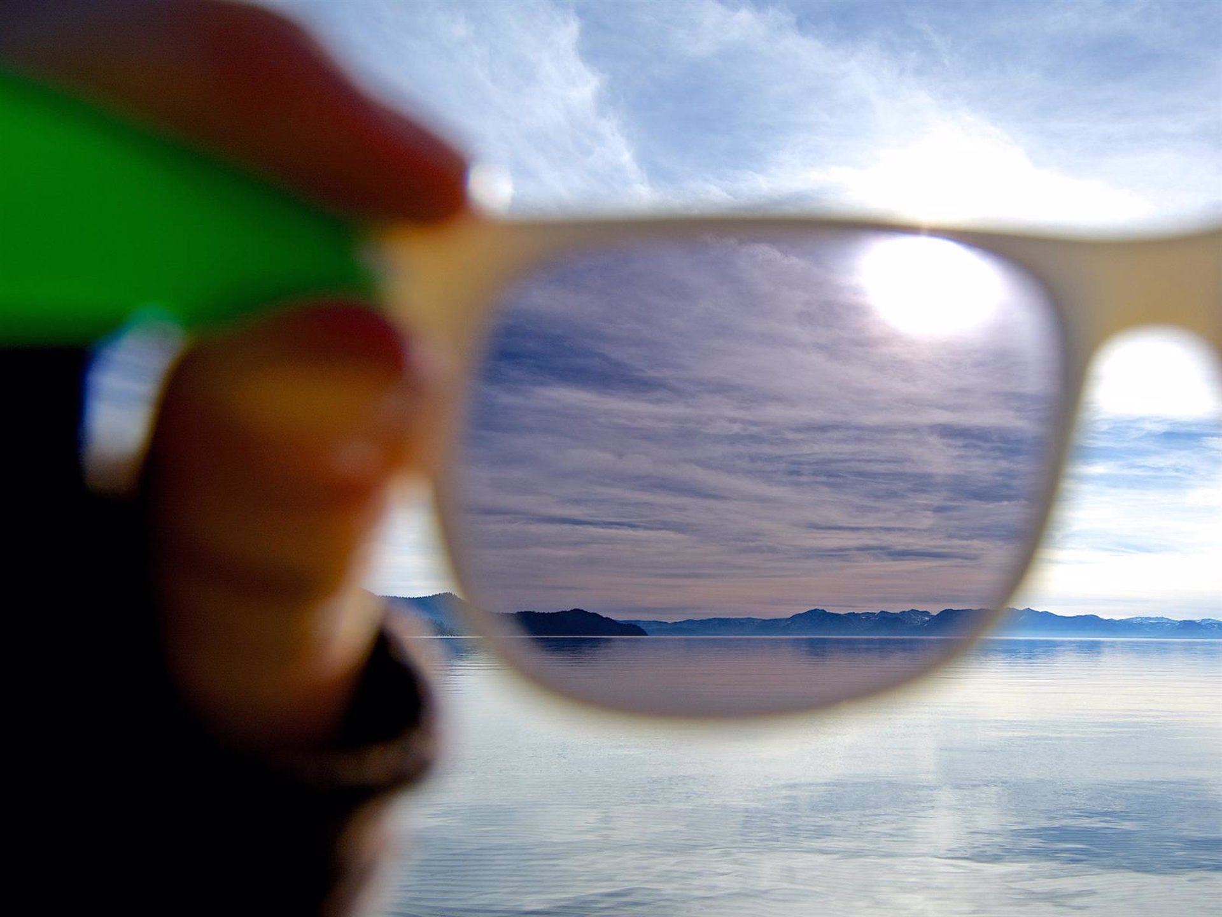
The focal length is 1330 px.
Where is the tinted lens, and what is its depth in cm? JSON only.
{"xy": [757, 466], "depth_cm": 11.5}
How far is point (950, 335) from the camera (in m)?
0.120
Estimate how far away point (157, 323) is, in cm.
8.1
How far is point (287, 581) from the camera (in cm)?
8.2
